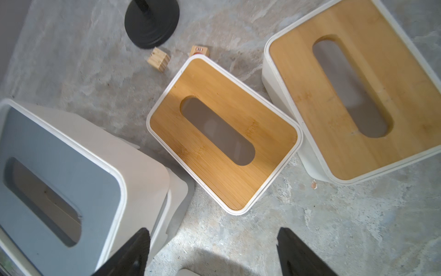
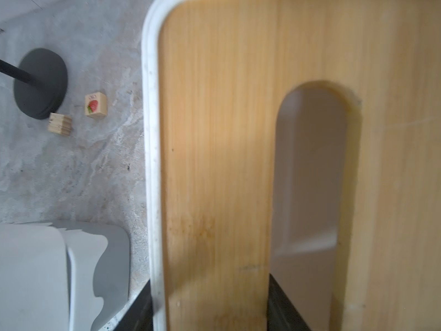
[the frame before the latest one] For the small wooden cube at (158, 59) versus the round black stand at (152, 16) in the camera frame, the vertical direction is down.
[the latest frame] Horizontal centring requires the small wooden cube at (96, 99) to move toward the right.
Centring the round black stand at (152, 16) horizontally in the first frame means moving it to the right.
